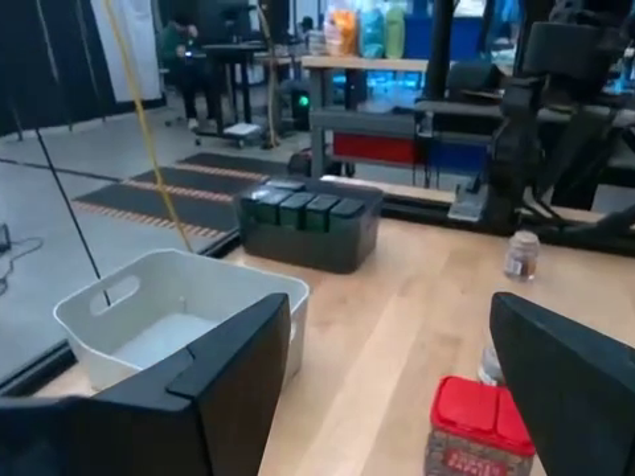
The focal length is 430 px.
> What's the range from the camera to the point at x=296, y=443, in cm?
34
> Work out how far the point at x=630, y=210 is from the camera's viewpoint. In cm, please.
60
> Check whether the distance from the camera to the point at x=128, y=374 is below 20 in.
Yes.
